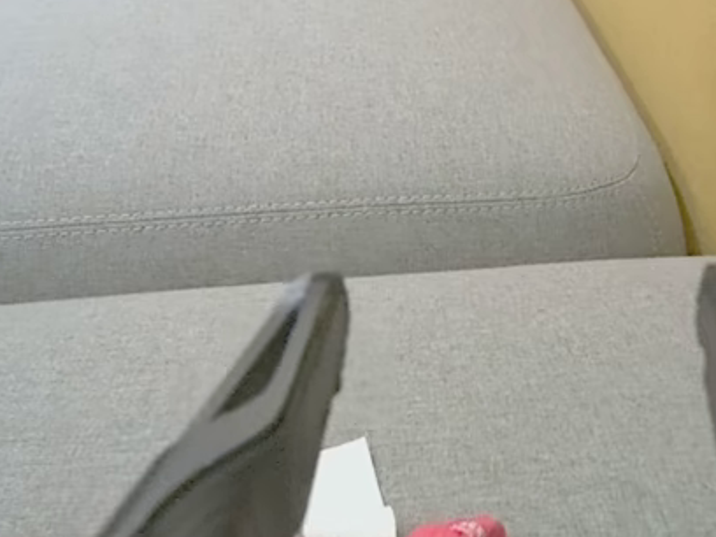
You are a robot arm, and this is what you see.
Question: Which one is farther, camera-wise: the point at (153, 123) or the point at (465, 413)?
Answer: The point at (153, 123).

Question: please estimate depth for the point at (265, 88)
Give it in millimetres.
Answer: Around 578 mm.

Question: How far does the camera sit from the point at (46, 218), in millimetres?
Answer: Around 518 mm.

